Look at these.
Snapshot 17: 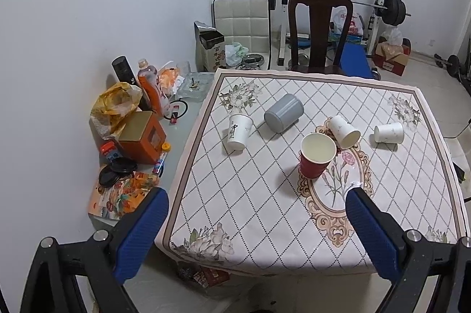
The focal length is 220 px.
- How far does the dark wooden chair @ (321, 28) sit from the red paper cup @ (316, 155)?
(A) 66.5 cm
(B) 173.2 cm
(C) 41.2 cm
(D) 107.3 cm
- (D)
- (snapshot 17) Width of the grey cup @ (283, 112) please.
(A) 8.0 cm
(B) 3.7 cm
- (A)
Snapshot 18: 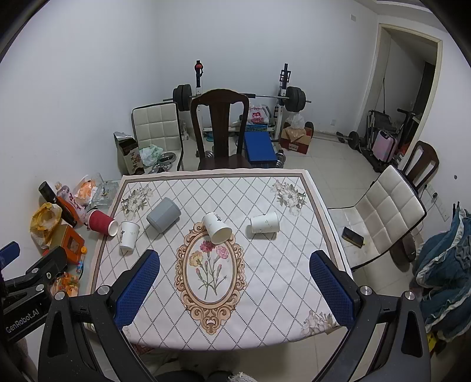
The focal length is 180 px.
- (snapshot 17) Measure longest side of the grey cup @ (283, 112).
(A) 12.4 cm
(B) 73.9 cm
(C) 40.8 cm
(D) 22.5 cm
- (A)
